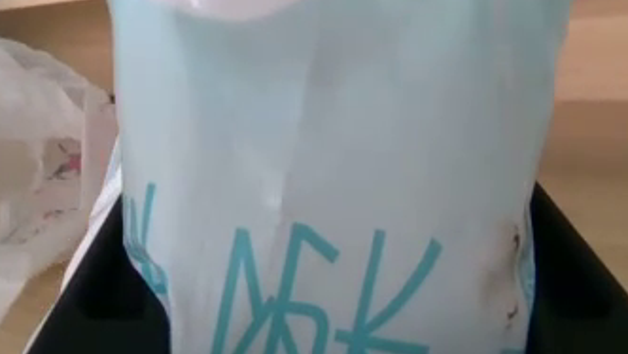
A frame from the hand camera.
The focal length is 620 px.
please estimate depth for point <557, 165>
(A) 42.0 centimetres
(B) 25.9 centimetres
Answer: A
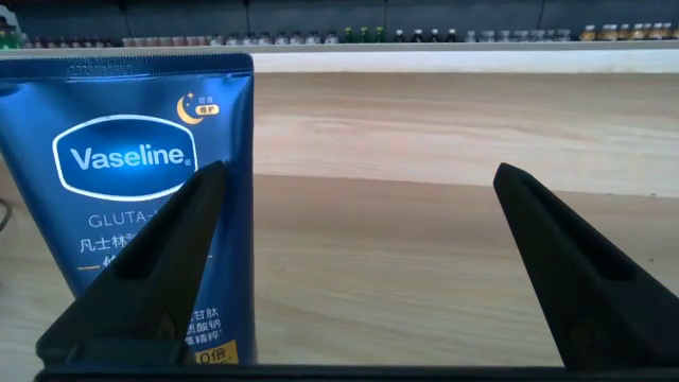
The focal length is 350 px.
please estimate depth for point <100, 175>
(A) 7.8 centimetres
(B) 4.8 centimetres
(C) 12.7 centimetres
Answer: C
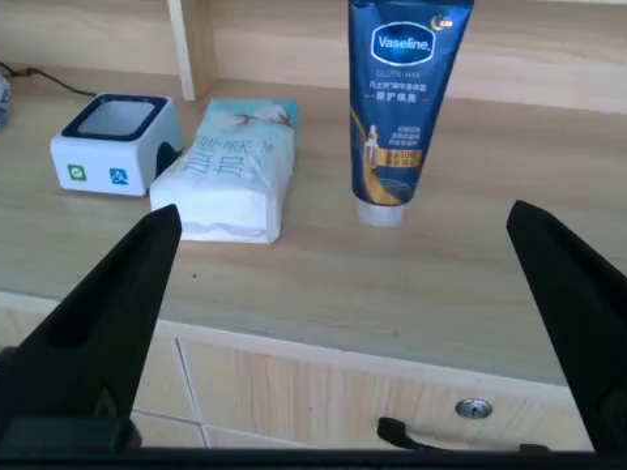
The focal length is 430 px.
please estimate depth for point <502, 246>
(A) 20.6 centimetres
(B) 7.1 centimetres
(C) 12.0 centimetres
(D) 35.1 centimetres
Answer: D
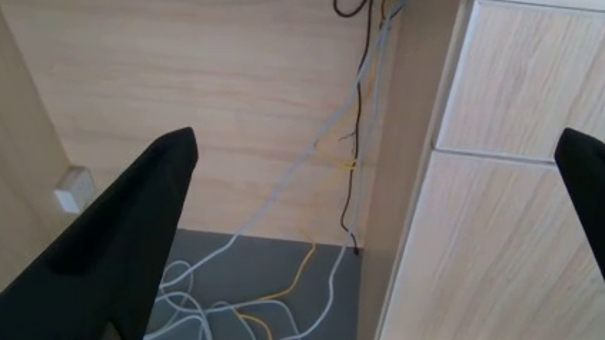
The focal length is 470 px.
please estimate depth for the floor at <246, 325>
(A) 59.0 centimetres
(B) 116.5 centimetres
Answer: B
